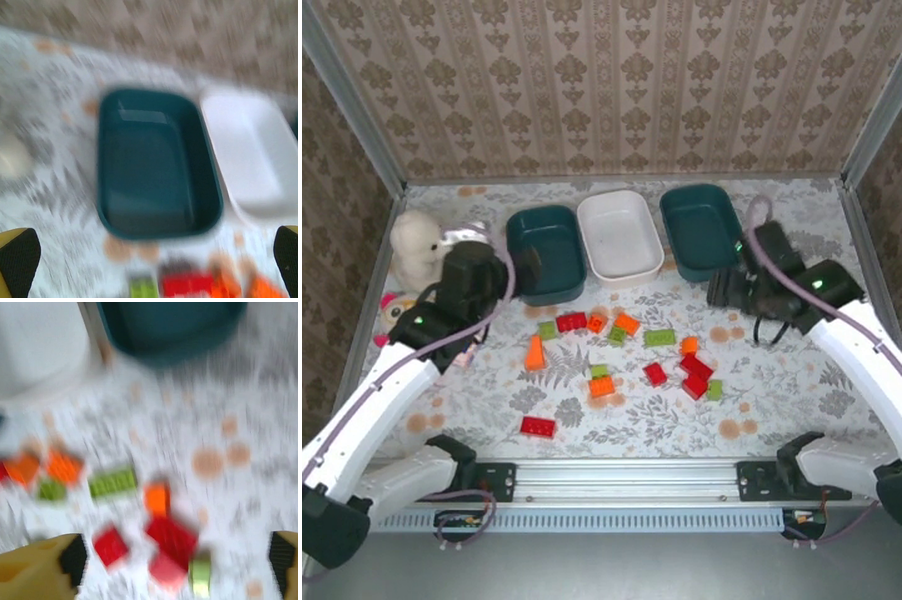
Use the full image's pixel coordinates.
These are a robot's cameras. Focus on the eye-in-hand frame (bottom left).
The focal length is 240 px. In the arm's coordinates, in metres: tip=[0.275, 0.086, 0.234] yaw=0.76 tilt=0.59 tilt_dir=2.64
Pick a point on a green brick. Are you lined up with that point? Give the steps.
Green brick: pixel (112, 482)
Going straight down, the gripper lands at: (209, 498)
Gap right in the image ≈ -0.131 m
Gap up in the image ≈ 0.022 m
Image right, in the arm's axes = (cos(yaw), sin(yaw)) = (cos(0.76), sin(0.76)) = (0.725, 0.689)
Image up, in the arm's axes = (-sin(yaw), cos(yaw)) = (-0.689, 0.725)
Move = gap right × image right + gap up × image up = -0.131 × (0.725, 0.689) + 0.022 × (-0.689, 0.725) = (-0.110, -0.074) m
Goal = tip + move = (0.275, 0.086) + (-0.110, -0.074) = (0.165, 0.012) m
Length of the move = √((-0.110)² + (-0.074)²) = 0.133 m
Lined up (within 0.02 m)? 0.133 ≥ 0.02, so no
